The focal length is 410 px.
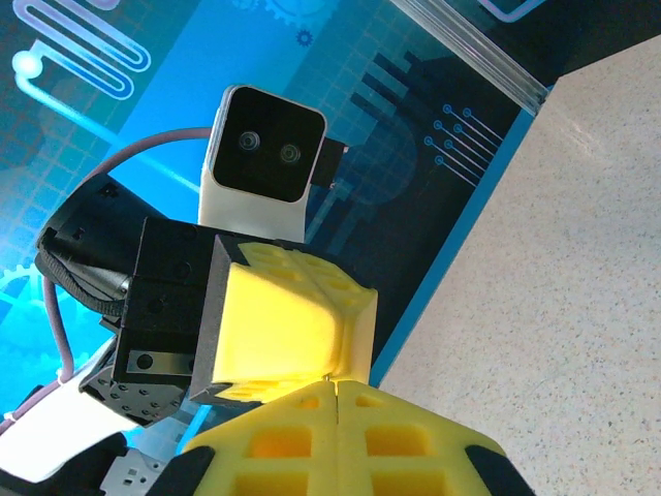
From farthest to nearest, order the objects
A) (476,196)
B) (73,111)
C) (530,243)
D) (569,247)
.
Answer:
(476,196) → (73,111) → (530,243) → (569,247)

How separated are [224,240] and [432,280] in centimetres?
67.8

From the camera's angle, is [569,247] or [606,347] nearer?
[606,347]

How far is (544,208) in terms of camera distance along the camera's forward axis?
58.0 centimetres

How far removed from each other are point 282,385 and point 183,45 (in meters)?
0.719

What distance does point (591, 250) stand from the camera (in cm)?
46.7

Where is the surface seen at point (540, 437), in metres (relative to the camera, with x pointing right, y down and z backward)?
(0.207, 0.184, -0.397)

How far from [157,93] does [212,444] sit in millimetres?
727

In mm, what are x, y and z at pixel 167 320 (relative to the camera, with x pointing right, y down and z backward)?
(-65, 27, -160)

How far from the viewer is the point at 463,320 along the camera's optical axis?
608 millimetres

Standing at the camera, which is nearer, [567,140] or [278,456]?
[278,456]

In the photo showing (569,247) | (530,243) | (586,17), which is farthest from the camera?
(586,17)

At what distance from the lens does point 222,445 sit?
0.212 ft

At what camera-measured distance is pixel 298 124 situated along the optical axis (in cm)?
17.3

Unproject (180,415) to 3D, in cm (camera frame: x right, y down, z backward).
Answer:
(-26.9, 29.0, -71.2)

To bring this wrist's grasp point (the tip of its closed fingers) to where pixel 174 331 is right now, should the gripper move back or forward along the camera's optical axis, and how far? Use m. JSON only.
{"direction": "forward", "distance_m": 0.069}

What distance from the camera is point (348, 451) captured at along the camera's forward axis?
6.3 centimetres

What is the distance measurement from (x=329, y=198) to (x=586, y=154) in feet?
1.344

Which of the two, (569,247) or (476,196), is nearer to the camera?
(569,247)

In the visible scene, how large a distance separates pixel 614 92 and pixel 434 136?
0.294 m

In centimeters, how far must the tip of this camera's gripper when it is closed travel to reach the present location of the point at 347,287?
4.3

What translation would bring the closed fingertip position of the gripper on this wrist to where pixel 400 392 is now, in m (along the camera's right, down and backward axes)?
(0.108, 0.190, -0.555)

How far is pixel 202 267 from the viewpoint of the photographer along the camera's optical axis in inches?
6.45

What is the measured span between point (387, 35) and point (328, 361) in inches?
30.93

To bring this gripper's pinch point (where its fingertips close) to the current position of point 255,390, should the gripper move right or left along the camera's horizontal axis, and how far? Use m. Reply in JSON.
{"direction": "left", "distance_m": 0.024}

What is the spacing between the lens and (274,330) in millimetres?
105

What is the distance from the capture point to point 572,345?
16.63 inches
